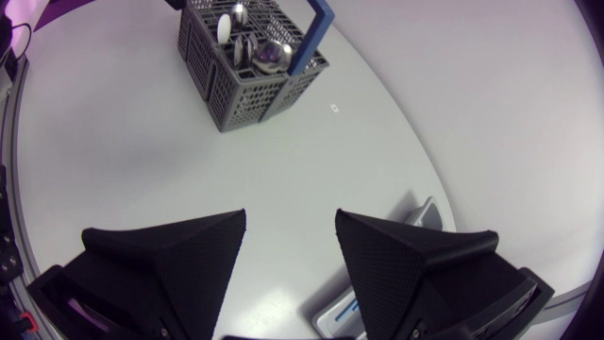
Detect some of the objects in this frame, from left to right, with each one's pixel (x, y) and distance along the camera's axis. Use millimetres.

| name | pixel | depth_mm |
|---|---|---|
| gray plastic cutlery basket | [234, 98] | 224 |
| metal spoon | [238, 54] | 186 |
| metal spoon | [239, 13] | 204 |
| metal spoon | [251, 42] | 193 |

